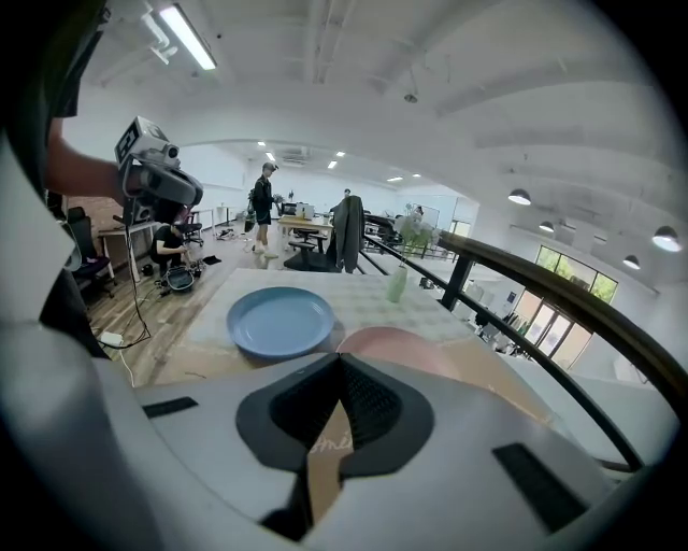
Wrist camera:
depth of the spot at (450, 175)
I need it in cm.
About 333.9 centimetres
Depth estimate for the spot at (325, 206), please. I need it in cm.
About 511.0 centimetres
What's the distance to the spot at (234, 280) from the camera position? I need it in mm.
About 527 millimetres
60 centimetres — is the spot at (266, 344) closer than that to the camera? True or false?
True
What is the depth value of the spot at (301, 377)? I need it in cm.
About 7.7 centimetres
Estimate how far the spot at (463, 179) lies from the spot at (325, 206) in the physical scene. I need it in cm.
About 417.7 centimetres
